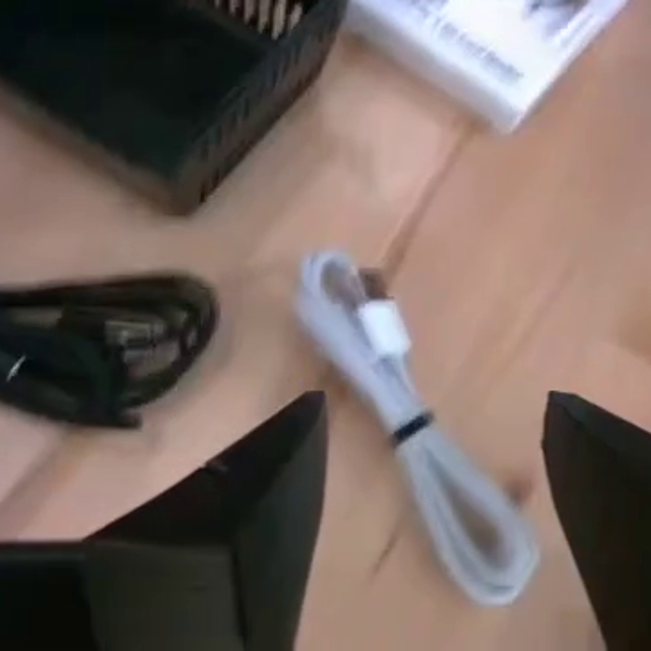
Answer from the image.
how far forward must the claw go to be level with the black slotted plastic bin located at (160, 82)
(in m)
0.142m or so.
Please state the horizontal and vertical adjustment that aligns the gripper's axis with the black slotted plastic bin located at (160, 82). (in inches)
To line the gripper up with the black slotted plastic bin located at (160, 82) in its own frame, it should move 3.9in to the left and 2.5in up.
